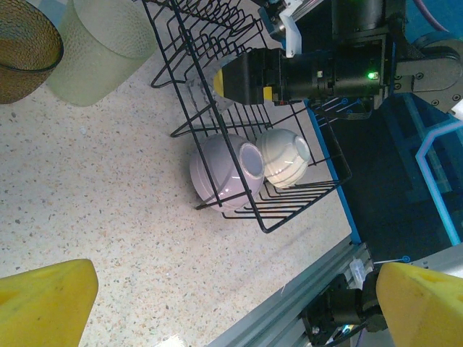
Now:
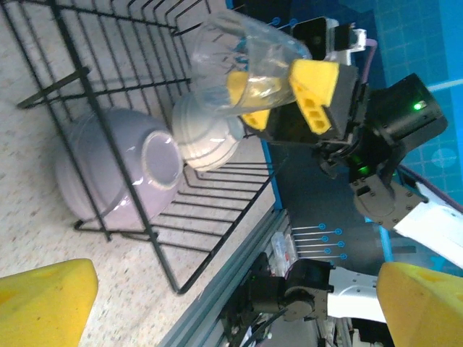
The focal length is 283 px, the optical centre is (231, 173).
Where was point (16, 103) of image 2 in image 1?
[169, 133]
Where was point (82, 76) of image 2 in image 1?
[213, 105]
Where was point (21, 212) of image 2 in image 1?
[170, 193]
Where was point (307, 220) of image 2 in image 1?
[388, 253]
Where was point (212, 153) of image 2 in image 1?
[286, 170]
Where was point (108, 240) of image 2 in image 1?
[220, 205]
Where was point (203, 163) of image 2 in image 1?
[280, 178]
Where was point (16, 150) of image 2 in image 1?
[168, 159]
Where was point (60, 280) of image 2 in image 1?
on the gripper
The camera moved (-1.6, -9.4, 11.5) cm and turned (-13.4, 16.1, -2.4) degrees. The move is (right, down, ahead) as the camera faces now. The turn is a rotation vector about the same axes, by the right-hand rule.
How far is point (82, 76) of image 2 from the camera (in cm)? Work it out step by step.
Same point in image 1: (213, 105)
Lens distortion: small
Without the rotation = (213, 105) rotated by (13.4, -16.1, 2.4) degrees = (128, 19)
Shift in y = 19 - 76 = -57 px
Pixels from centre = 19 - 173 = -154 px
Depth = (focal length * move down - pixels from centre * move ahead) / shift = (283 * (-9.4) - (-154) * 11.5) / (-57) = (-2660.2 - (-1771)) / (-57) = -889.2 / (-57) = 15.6 cm
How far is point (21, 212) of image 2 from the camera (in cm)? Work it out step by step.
Same point in image 1: (170, 193)
Lens distortion: small
Without the rotation = (170, 193) rotated by (13.4, -16.1, 2.4) degrees = (78, 120)
Shift in y = 120 - 212 = -92 px
Pixels from centre = 120 - 173 = -53 px
Depth = (focal length * move down - pixels from centre * move ahead) / shift = (283 * (-9.4) - (-53) * 11.5) / (-92) = (-2660.2 - (-609.5)) / (-92) = -2050.7 / (-92) = 22.3 cm
